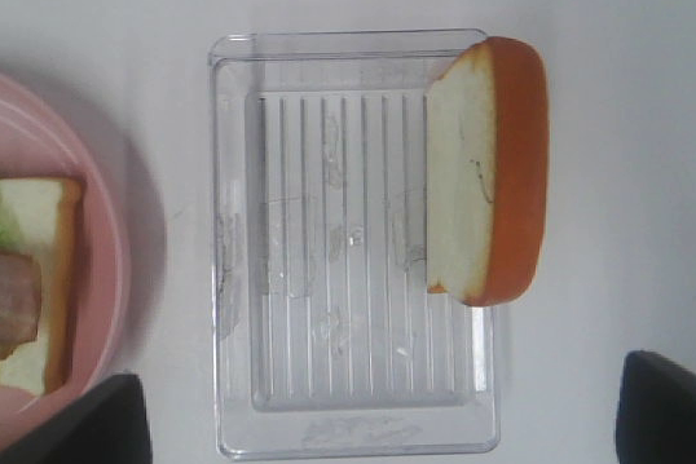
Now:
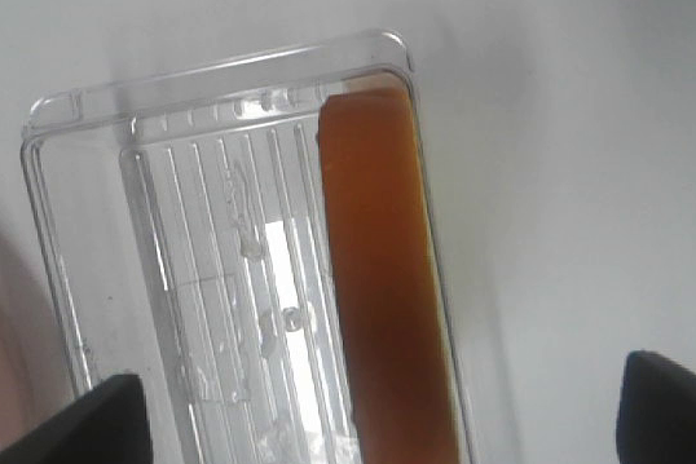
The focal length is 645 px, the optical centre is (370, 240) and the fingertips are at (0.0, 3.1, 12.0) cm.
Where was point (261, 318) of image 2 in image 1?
[332, 233]
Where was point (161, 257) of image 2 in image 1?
[261, 179]
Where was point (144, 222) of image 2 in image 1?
[254, 151]
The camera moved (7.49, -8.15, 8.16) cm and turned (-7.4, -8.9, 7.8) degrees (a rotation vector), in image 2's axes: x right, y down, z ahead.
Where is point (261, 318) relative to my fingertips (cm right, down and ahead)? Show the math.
In image 1: (332, 233)
Lens distortion: small
Without the rotation = (332, 233) rotated by (7.4, 8.9, -7.8) degrees = (426, 147)
Parallax in y = 147 − 318 = -171 px
Pixels from centre = 147 − 240 = -93 px
Depth = (focal length × move down − pixels from centre × move ahead) ÷ parallax = (645 × (-8.15) − (-93) × 8.16) ÷ (-171) = (-5256.75 − (-758.88)) ÷ (-171) = -4497.87 ÷ (-171) = 26.3 cm
Right of the camera = (x − centre x) × depth ÷ focal length = (261 − 370) × 26.3 ÷ 645 = -4.4 cm
Down from the camera = (y − centre y) × depth ÷ focal length = (318 − 240) × 26.3 ÷ 645 = 3.2 cm
Offset = (right, down, depth) − fingertips = (-4.4, 3.2, 26.3) − (0.0, 3.1, 12.0) = (-4.4, 0.1, 14.3) cm
Between the fingers? no
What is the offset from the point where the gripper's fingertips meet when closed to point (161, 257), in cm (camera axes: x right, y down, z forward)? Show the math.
In image 1: (261, 179)
Lens distortion: small
Without the rotation = (261, 179) rotated by (7.4, 8.9, -7.8) degrees = (348, 104)
Parallax in x = 348 − 161 = 187 px
Pixels from centre = 348 − 370 = -22 px
Depth = (focal length × move right − pixels from centre × move ahead) ÷ parallax = (645 × 7.49 − (-22) × 8.16) ÷ 187 = (4831.05 − (-179.52)) ÷ 187 = 5010.57 ÷ 187 = 26.8 cm
Right of the camera = (x − centre x) × depth ÷ focal length = (161 − 370) × 26.8 ÷ 645 = -8.7 cm
Down from the camera = (y − centre y) × depth ÷ focal length = (257 − 240) × 26.8 ÷ 645 = 0.7 cm
Offset = (right, down, depth) − fingertips = (-8.7, 0.7, 26.8) − (0.0, 3.1, 12.0) = (-8.7, -2.4, 14.8) cm
Between the fingers? no
